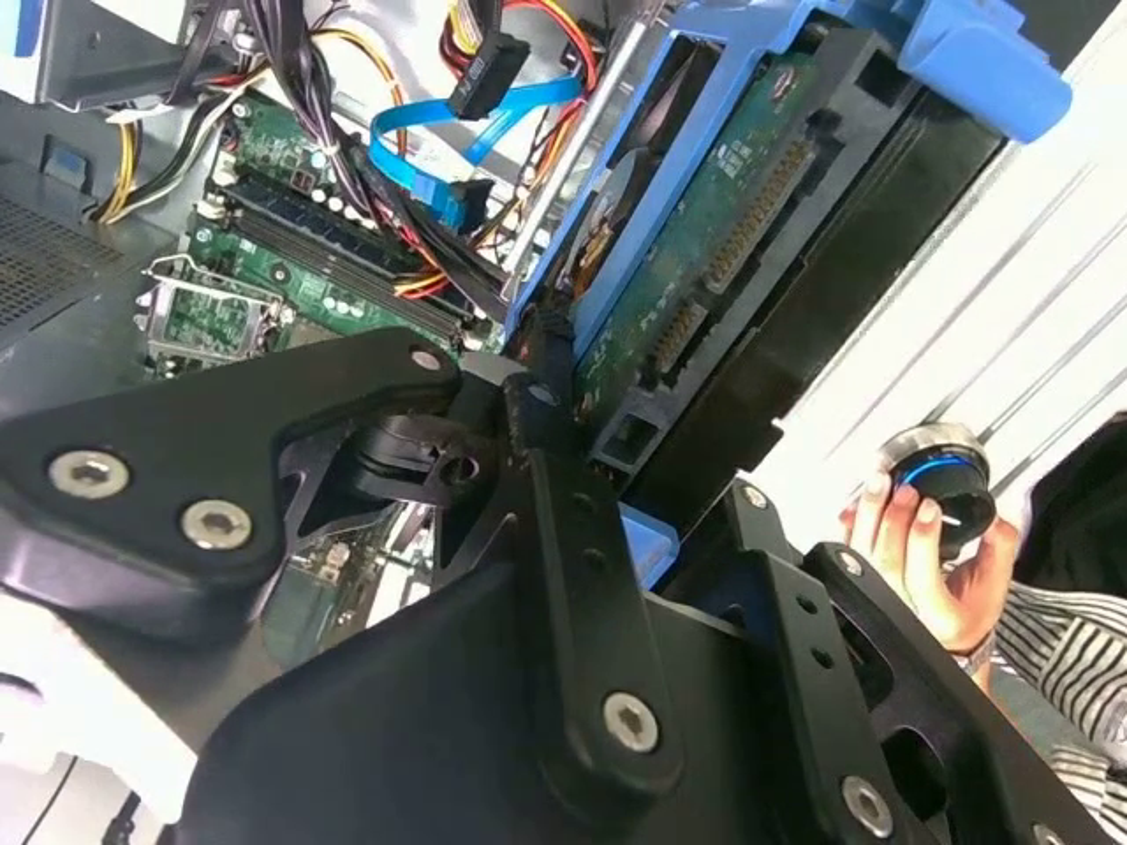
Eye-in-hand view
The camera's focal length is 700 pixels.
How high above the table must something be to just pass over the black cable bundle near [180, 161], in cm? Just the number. 2.0
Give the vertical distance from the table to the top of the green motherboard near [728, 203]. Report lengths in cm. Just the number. 28.0
